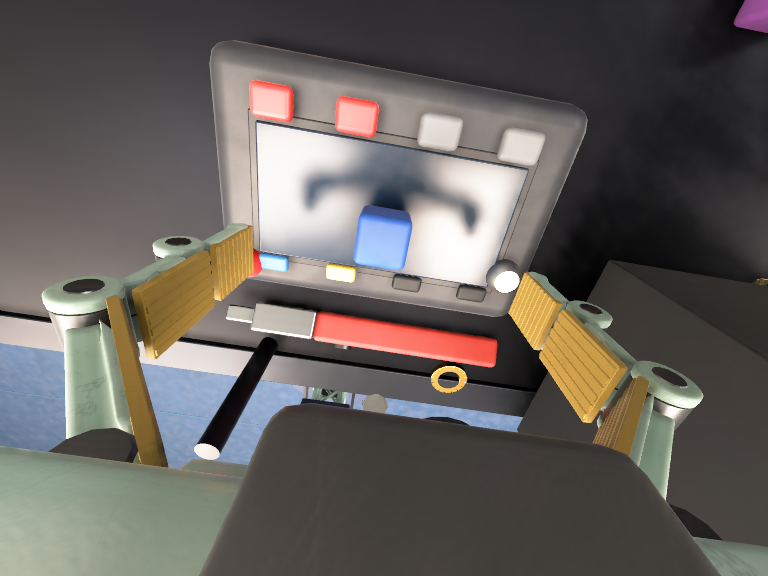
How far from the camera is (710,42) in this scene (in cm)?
24.4

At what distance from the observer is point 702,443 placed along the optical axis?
7.98 inches

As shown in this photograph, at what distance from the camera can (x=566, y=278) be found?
0.343 m

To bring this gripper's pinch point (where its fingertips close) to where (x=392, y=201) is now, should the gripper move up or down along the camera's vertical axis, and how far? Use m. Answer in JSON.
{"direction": "up", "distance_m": 0.062}

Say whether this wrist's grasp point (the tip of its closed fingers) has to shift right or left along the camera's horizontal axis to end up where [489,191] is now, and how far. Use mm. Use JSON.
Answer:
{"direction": "right", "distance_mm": 85}

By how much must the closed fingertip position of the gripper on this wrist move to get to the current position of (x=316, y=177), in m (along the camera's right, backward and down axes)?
(-0.058, -0.050, -0.080)

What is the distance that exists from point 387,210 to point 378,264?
44mm

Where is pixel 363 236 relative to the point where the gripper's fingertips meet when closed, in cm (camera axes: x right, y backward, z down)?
(-1.7, -2.0, -2.6)

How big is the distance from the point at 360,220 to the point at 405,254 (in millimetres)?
42

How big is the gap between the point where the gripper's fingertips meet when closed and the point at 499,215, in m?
0.124

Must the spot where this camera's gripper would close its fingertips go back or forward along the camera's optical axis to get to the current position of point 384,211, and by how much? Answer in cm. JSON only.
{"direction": "forward", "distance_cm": 3.1}

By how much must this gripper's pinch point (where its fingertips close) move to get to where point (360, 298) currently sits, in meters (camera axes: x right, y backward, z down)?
(-0.030, -0.159, 0.024)

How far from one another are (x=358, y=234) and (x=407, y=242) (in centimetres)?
3.6

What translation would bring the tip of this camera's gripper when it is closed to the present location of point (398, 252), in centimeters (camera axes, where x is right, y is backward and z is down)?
(0.9, -2.4, -1.5)

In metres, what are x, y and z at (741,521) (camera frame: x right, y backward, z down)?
(0.206, -0.177, 0.134)

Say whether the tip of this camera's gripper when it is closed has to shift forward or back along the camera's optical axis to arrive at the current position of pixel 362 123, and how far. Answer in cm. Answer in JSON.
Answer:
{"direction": "forward", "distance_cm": 2.5}

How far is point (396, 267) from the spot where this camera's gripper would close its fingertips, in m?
0.031

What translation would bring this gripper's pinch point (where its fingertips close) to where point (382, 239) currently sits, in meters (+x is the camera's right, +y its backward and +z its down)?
(-0.003, -0.020, -0.024)

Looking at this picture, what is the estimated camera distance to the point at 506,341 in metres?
0.386

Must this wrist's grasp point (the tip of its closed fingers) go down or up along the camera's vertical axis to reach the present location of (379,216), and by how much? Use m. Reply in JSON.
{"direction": "up", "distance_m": 0.040}
